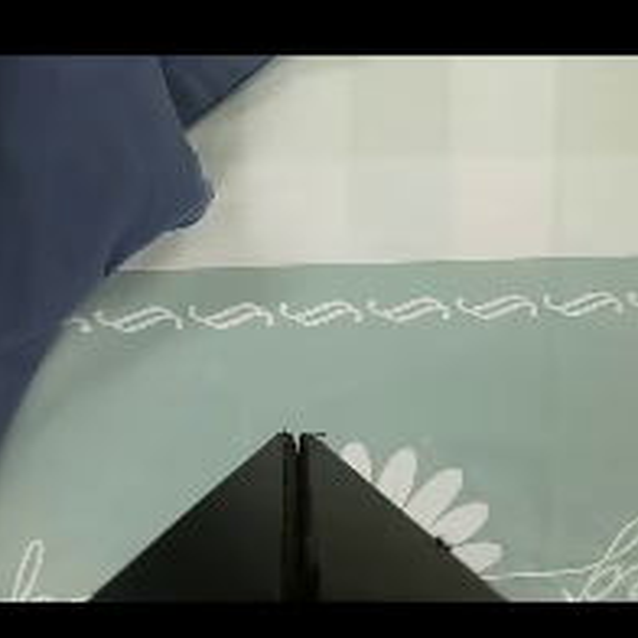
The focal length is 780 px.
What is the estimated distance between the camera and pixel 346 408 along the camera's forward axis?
12.04 inches

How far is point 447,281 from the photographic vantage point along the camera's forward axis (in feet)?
0.990

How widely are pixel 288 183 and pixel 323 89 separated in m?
0.036

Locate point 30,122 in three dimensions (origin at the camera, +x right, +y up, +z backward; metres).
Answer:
(-0.098, 0.067, -0.265)

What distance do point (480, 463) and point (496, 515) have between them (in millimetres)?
24

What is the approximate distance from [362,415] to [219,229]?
9.1cm

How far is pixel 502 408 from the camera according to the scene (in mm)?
311

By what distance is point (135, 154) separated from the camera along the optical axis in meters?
0.268

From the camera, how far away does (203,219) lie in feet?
0.954

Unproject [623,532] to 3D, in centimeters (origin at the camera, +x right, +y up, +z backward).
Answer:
(12.6, -8.9, -32.4)

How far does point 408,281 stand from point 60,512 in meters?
0.163

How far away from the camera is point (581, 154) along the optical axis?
0.299 metres

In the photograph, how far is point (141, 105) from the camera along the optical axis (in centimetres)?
26.6

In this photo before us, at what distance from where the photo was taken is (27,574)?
304 millimetres

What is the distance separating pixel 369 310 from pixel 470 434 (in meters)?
0.065

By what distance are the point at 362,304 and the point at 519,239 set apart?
0.213 feet

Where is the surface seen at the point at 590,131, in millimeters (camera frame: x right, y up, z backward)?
(102, 71, -298)

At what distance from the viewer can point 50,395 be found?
0.295 metres
